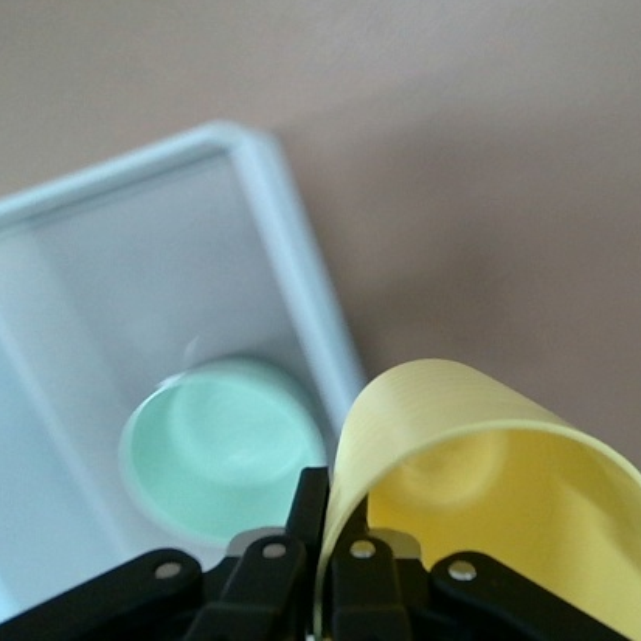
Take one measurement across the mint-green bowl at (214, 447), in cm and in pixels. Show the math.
Physical span ≈ 12.1 cm
Edge pixels: (128, 489), (312, 417)
Span in pixels = √((312 − 128)² + (489 − 417)²) = 198 px
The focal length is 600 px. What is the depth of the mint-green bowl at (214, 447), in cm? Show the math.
Depth = focal length × physical span ÷ span in pixels = 600 × 12.1 ÷ 198 = 36.7 cm
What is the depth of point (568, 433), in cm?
13.2
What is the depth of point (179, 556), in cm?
11.3
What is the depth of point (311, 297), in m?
0.373
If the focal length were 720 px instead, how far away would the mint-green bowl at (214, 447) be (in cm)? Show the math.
Depth = focal length × physical span ÷ span in pixels = 720 × 12.1 ÷ 198 = 44.0 cm
